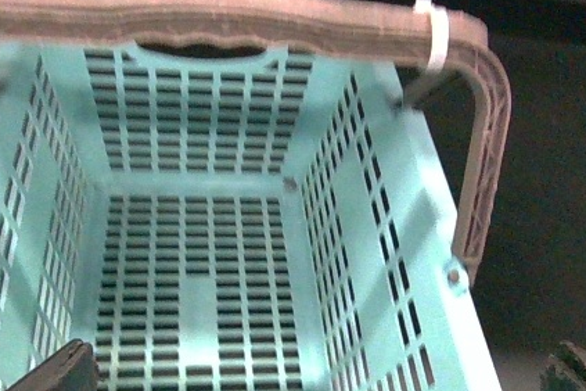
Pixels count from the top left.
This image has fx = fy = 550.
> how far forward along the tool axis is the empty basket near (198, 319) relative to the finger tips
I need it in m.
0.303
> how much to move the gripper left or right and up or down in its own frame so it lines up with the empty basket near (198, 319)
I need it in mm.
left 66, down 229
